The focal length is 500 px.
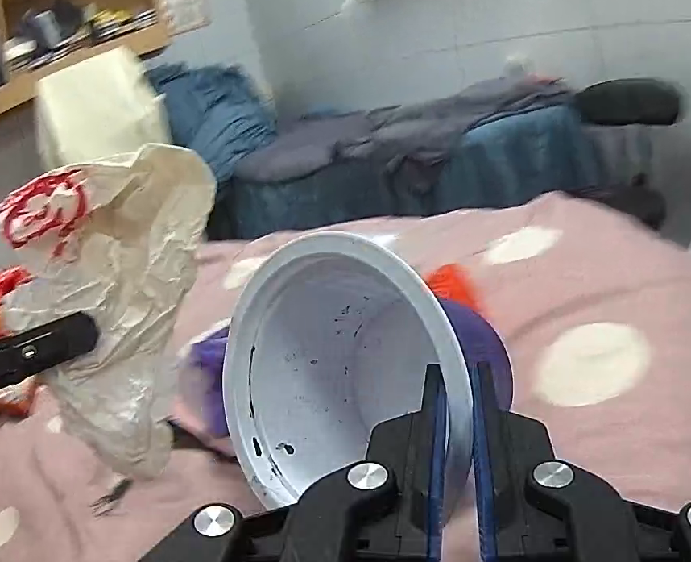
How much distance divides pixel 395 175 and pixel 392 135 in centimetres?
10.0

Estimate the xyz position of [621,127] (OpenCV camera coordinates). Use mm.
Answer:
(746, -426, 1167)

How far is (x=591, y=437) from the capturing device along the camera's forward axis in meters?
0.224

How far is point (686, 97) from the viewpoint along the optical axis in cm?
102.1

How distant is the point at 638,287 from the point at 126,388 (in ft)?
1.086

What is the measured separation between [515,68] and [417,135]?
2.260 feet

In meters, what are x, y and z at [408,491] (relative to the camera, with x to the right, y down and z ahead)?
(0.010, 0.037, 0.081)

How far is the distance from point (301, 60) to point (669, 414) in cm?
273.5

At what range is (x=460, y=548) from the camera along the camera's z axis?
19.5 centimetres

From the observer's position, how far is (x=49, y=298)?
0.212 meters

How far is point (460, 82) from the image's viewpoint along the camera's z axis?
1.709 m

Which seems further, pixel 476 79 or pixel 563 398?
pixel 476 79

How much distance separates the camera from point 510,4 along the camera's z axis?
1.357 meters

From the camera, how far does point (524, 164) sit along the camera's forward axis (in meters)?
1.082

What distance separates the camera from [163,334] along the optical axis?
0.244 m

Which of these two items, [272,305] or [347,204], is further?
[347,204]

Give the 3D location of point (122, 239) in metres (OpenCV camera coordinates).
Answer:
(-0.118, -0.019, 0.239)

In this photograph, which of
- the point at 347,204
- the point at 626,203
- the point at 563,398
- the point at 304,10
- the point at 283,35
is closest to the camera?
the point at 563,398

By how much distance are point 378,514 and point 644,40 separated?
1424 millimetres

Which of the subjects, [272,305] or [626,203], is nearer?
[272,305]

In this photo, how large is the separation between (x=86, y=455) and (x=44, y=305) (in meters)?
0.238

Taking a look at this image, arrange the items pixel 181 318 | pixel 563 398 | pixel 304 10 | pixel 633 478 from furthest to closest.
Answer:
pixel 304 10 > pixel 181 318 > pixel 563 398 > pixel 633 478

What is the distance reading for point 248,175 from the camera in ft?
5.847
